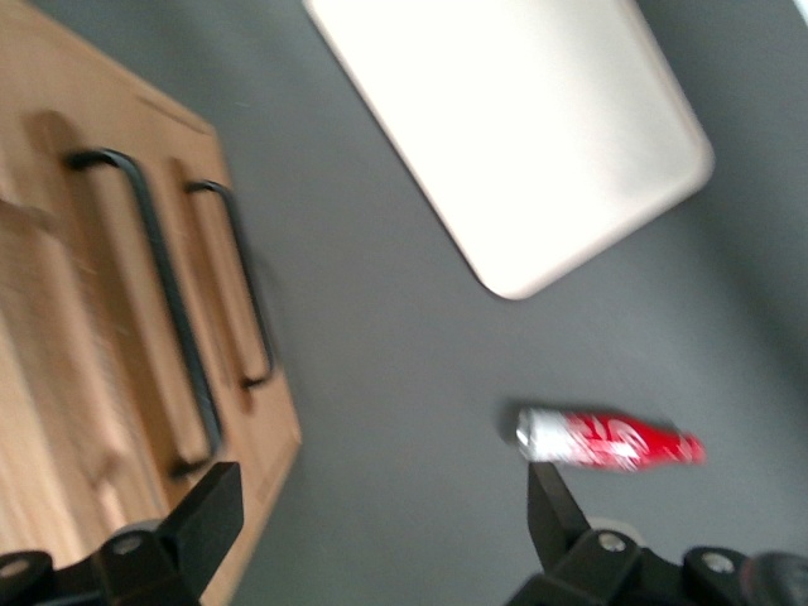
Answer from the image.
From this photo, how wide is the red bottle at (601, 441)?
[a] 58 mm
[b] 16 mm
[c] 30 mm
[a]
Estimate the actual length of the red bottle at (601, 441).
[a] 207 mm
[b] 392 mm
[a]
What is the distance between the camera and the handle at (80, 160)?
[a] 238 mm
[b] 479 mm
[a]
